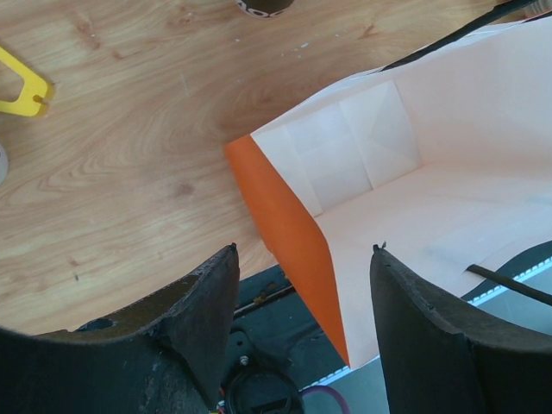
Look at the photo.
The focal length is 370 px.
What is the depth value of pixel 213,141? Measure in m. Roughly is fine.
Approx. 0.40m
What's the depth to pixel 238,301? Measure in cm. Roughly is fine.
Approx. 43cm
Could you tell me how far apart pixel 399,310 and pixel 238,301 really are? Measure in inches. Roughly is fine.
Approx. 14in
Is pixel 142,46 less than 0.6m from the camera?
Yes
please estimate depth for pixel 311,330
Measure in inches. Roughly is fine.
Approx. 17in
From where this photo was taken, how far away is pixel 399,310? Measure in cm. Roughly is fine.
Approx. 10cm
